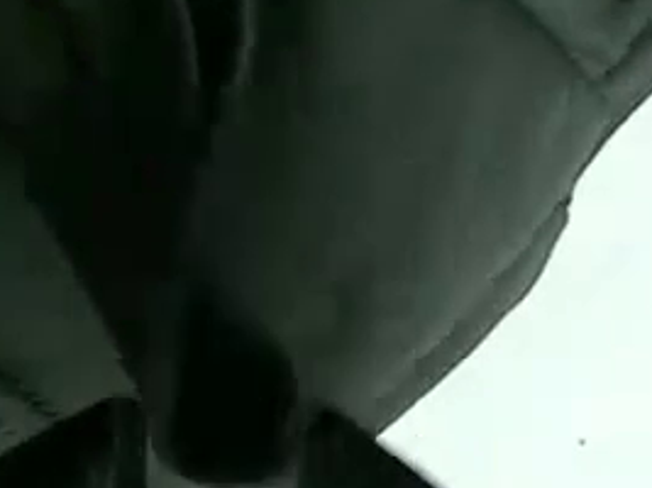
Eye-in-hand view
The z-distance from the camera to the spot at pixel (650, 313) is 20.1 centimetres.
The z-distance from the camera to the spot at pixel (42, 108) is 15.2 centimetres.
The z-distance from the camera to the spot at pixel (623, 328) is 20.0 centimetres.
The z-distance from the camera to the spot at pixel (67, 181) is 15.3 centimetres.
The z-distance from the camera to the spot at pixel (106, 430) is 12.6 centimetres.
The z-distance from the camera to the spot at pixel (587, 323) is 19.8 centimetres.
